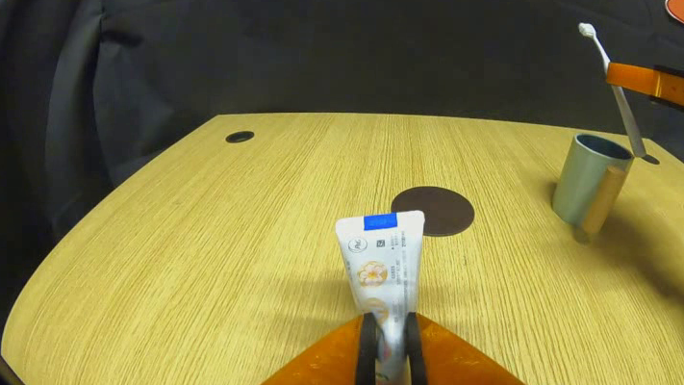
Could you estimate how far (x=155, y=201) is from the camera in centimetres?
39.2

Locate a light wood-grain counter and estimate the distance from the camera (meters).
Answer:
[209, 266], 0.281 meters

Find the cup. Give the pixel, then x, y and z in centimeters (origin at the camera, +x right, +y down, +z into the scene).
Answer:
(590, 179), at (26.0, -1.5, 24.8)

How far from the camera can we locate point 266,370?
0.18 metres

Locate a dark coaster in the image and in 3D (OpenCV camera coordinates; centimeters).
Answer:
(434, 210), at (10.5, 2.4, 34.1)

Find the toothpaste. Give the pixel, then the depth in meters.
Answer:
(384, 266), 0.131 meters

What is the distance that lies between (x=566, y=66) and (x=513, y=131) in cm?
22.6

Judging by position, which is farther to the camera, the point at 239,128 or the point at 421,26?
the point at 239,128

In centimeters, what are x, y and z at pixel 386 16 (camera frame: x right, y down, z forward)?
(7.4, -39.9, 52.0)

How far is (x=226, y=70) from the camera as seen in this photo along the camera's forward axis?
2.111 feet

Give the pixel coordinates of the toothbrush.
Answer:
(629, 123)

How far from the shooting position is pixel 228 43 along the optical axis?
0.59 meters

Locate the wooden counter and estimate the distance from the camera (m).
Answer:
(179, 295), 0.245 m

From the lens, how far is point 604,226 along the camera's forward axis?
277 mm

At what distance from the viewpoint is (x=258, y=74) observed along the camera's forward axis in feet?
2.12

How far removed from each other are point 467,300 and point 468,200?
0.540ft

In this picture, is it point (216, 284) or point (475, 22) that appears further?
point (475, 22)

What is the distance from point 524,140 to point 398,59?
0.32 m

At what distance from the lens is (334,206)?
0.36m

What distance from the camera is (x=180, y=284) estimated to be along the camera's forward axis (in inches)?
10.16

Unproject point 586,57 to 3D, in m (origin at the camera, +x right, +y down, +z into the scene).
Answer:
(0.516, -0.341, 0.450)

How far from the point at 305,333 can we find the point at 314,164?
0.30 metres
